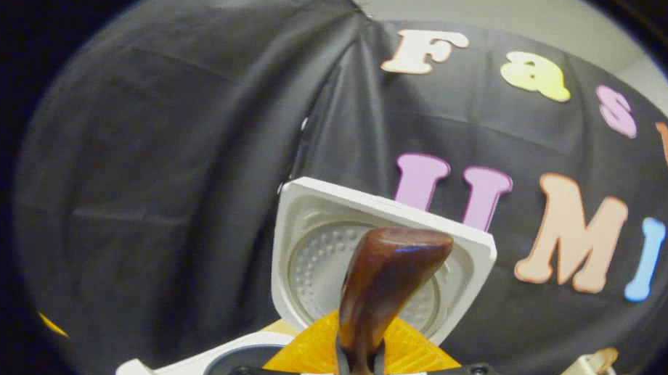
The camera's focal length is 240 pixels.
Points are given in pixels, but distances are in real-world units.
Prompt: Between point (416, 360) and point (334, 98), what's the distance? Roughly is fine. Reply in plain English.
Response: The distance is about 26 inches.

Prompt: Compare the depth of point (334, 98) and point (311, 349). Which is farther? Reply in plain English.
Response: I think point (334, 98).

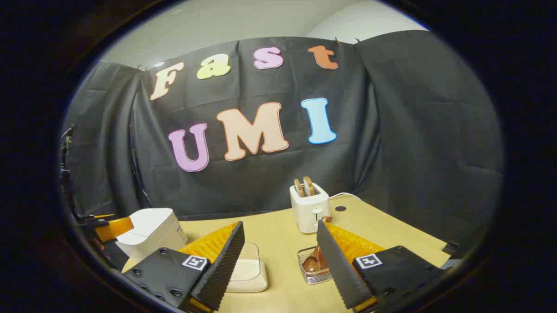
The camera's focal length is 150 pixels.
Prompt: Between point (345, 220) and point (348, 123), what's the distance? Roughly is fine. Reply in plain English.
Response: The distance is about 18 inches.

Prompt: Compare the depth of point (345, 220) and point (228, 194). Which is farther? Reply in plain English.
Response: I think point (228, 194).

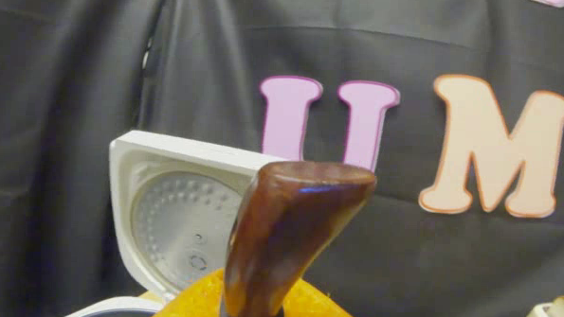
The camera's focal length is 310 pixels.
Prompt: Between point (263, 222) and point (214, 293), what's the distance? Roughly is fine. Reply in plain English.
Response: The distance is about 2 inches.

Prompt: Compare the depth of point (423, 229) and point (263, 222). Which is farther? Reply in plain English.
Response: I think point (423, 229).

